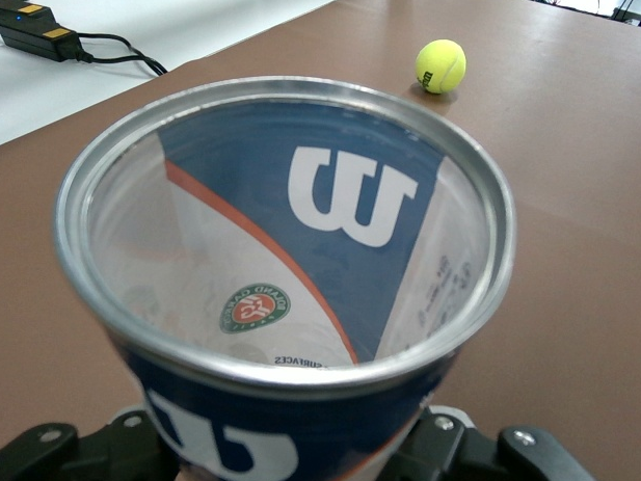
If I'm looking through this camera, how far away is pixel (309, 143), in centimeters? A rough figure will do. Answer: 12 cm
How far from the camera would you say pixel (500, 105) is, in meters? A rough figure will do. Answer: 0.55 m
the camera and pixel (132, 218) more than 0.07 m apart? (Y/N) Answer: Y
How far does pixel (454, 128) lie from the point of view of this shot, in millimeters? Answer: 102 mm
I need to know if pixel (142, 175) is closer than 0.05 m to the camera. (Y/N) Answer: N
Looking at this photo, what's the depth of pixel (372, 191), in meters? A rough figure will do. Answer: 0.12 m
